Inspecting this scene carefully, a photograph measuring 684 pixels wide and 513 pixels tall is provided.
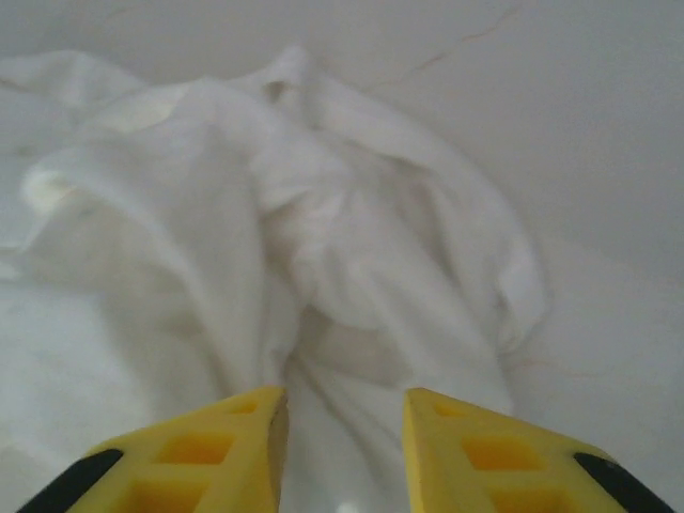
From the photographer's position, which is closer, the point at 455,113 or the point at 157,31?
the point at 455,113

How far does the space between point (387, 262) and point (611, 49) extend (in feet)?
0.517

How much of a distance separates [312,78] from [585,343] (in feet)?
0.654

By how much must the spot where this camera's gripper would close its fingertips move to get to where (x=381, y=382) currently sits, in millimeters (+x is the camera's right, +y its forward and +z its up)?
(19, 115, -29)

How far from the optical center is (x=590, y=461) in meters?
0.062

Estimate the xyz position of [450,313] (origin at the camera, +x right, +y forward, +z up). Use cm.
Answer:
(4.7, 18.0, -2.4)

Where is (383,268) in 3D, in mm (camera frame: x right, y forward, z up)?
(18, 172, -5)

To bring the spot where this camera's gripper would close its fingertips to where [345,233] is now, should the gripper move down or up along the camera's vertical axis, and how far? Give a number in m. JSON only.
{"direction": "up", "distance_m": 0.043}

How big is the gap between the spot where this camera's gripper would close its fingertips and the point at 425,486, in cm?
2.4

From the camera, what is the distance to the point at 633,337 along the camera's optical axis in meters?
0.189

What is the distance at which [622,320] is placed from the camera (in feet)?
0.625

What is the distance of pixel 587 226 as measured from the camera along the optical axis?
19.9 cm

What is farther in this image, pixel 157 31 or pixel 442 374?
pixel 157 31

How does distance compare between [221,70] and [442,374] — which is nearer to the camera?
[442,374]

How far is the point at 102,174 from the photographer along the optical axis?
0.140 metres

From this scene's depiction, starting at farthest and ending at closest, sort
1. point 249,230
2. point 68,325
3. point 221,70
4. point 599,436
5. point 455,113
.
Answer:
1. point 221,70
2. point 455,113
3. point 599,436
4. point 249,230
5. point 68,325

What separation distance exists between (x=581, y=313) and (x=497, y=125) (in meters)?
0.101

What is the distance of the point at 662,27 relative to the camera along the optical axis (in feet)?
0.655

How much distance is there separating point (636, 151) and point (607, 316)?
0.080m

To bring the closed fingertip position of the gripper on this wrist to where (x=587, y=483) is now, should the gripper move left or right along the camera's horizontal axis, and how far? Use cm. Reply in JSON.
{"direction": "right", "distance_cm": 3.2}

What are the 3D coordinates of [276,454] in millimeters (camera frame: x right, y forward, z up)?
(-13, 87, -41)

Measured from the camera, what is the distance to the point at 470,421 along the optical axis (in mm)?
74

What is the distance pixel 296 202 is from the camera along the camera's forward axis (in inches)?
6.91

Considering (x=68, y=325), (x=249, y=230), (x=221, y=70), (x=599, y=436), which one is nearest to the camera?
(x=68, y=325)

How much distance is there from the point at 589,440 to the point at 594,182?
4.73 inches

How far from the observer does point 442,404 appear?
82mm

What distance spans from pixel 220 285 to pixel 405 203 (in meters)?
0.115
